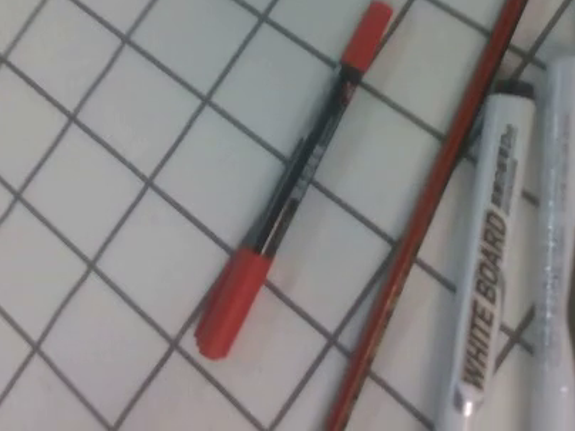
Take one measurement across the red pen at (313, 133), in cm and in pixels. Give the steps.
Real size: about 13.7 cm
Edge pixels: (203, 354), (380, 2)
Size in the image = sqrt((380 - 203)^2 + (354 - 2)^2) = 394 px
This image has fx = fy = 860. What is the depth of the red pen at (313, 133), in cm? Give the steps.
Depth = focal length * real size / size in the image = 860 * 13.7 / 394 = 29.9 cm
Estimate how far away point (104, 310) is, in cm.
33.0
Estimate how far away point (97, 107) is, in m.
0.35
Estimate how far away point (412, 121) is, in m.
0.30
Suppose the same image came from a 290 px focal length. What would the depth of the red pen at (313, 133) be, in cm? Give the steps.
Depth = focal length * real size / size in the image = 290 * 13.7 / 394 = 10.1 cm
